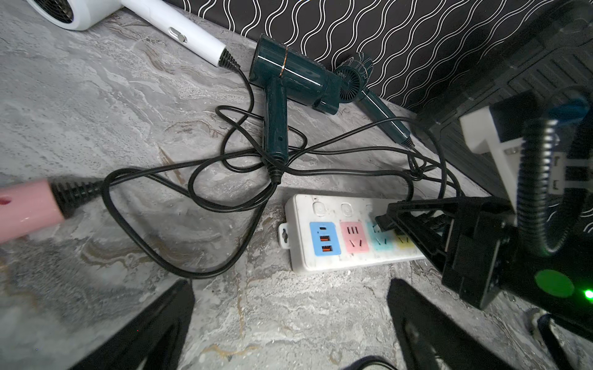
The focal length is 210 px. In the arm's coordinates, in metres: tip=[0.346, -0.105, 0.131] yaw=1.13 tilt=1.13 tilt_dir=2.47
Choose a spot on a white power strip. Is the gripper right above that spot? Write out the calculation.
White power strip: at (330, 233)
Going straight down, the gripper lands at: (233, 309)
Offset right in the image ≈ 0.089 m
Offset up in the image ≈ 0.069 m
Image right, in the arm's axes = (cos(yaw), sin(yaw)) = (cos(1.13), sin(1.13)) = (0.427, 0.904)
Image up, in the arm's axes = (-sin(yaw), cos(yaw)) = (-0.904, 0.427)
Move = offset right × image right + offset up × image up = 0.089 × (0.427, 0.904) + 0.069 × (-0.904, 0.427) = (-0.024, 0.110) m
Target = tip + move = (0.346, -0.105) + (-0.024, 0.110) = (0.322, 0.005) m
Distance to move = √((-0.024)² + 0.110²) = 0.113 m
Lined up (within 0.02 m)? 0.113 ≥ 0.02, so no
